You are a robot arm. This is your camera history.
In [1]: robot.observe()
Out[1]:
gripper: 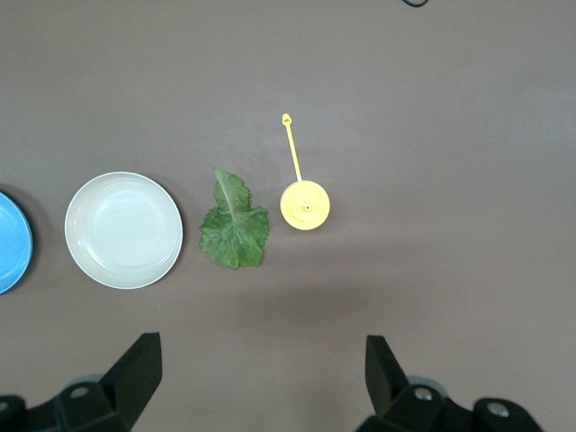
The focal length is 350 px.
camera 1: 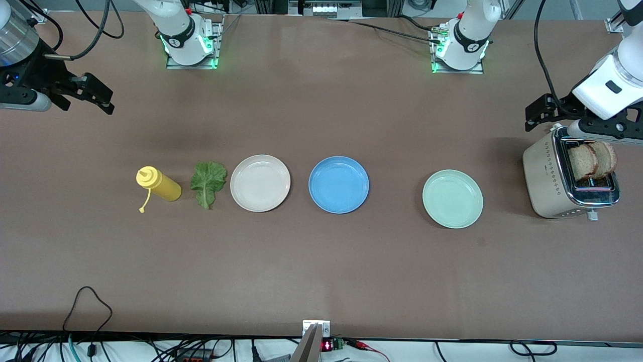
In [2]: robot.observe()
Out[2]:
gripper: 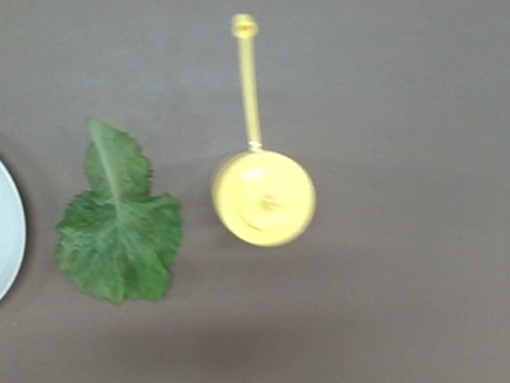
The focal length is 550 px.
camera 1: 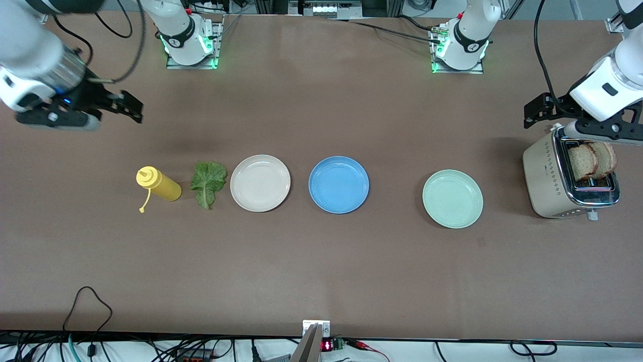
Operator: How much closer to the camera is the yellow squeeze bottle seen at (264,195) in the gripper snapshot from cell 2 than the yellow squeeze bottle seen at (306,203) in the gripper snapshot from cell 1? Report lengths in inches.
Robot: 2.6 inches
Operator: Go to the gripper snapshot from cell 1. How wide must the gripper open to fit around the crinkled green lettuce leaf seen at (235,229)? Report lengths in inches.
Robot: 4.3 inches
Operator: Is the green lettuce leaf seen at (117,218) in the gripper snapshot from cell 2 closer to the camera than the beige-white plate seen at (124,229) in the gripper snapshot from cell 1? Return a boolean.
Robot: True
